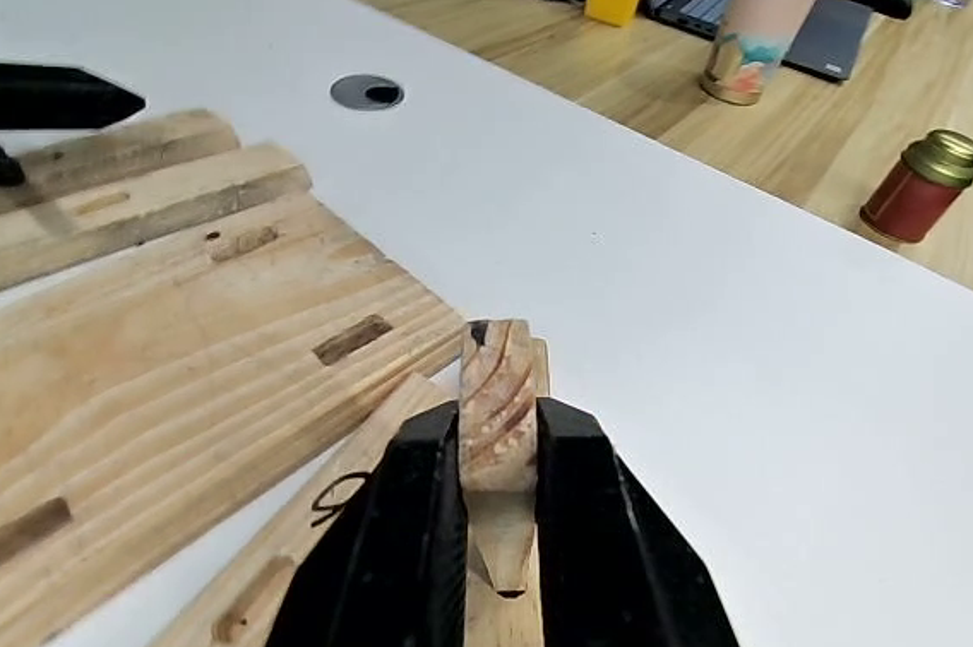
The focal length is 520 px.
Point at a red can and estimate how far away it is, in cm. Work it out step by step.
Pixel: (912, 184)
Edges: (897, 161), (947, 207)
Size in the image = √((947 − 897)² + (207 − 161)²) = 68 px
Real size ≈ 5.1 cm
Distance from the camera = focal length × real size ÷ size in the image = 520 × 5.1 ÷ 68 = 39.0 cm
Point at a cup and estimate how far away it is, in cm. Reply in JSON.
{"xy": [740, 59], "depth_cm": 48.4}
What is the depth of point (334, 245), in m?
0.297
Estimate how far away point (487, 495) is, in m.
0.084
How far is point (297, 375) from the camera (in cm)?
23.8
